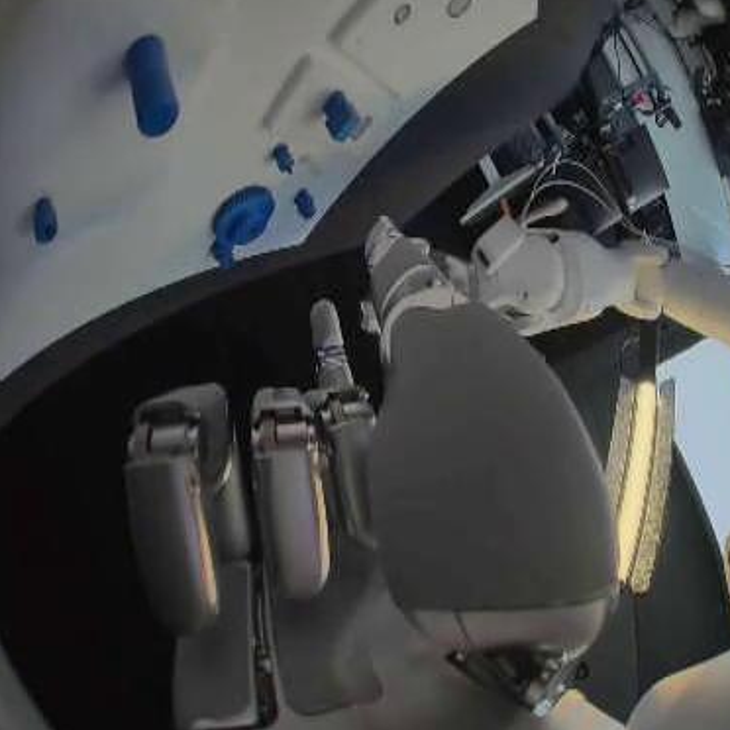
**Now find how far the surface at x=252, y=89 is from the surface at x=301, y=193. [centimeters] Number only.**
14.8

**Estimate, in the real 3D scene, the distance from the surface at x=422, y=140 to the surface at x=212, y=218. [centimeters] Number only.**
27.9

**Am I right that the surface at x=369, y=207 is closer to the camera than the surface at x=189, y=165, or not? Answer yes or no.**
No.

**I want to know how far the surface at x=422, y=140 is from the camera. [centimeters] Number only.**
31.1

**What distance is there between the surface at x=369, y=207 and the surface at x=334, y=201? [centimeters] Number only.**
12.0

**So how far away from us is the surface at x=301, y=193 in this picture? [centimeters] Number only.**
26.5

